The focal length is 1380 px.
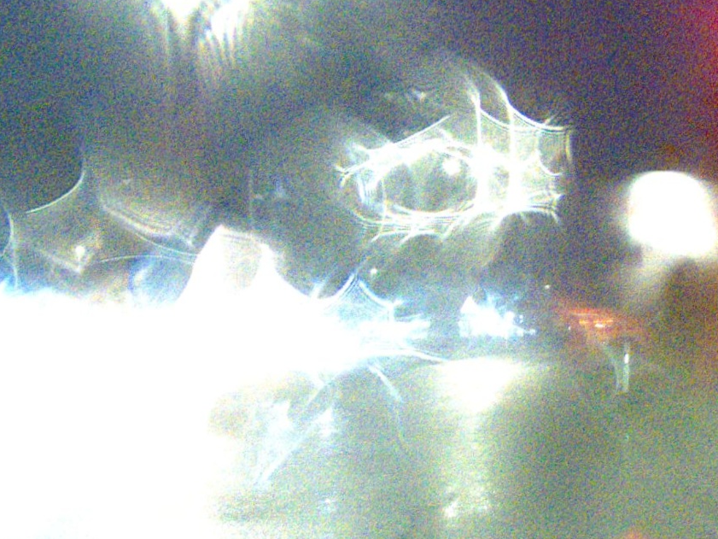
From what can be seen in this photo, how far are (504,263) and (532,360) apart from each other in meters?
4.96

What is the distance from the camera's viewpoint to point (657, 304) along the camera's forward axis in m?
24.1

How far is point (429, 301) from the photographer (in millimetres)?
70695

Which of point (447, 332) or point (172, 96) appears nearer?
point (172, 96)

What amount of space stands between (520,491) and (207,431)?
8276 mm

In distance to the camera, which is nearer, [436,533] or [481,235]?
[436,533]

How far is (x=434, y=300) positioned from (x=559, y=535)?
60624 mm

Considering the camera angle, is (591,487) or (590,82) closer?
(591,487)

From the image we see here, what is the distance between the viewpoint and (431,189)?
70604 mm

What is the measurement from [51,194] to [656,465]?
9381 mm

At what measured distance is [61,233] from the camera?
784 inches

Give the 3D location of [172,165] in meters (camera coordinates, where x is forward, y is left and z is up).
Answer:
(27.07, 3.51, 1.88)

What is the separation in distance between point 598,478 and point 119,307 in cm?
2442

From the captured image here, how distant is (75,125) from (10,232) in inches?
65.5

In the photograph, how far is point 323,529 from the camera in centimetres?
1029

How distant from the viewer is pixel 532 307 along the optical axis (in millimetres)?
70142

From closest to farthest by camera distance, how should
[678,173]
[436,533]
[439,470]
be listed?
1. [436,533]
2. [439,470]
3. [678,173]

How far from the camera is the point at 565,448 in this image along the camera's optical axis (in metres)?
17.5

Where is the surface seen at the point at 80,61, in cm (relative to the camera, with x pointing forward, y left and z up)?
(1977, 380, 271)

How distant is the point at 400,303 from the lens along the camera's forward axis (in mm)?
70738

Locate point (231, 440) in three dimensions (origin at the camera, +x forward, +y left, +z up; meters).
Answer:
(18.43, 1.66, -2.15)

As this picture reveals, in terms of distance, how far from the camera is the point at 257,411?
25.1 metres

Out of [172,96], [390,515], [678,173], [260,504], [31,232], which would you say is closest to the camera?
[390,515]
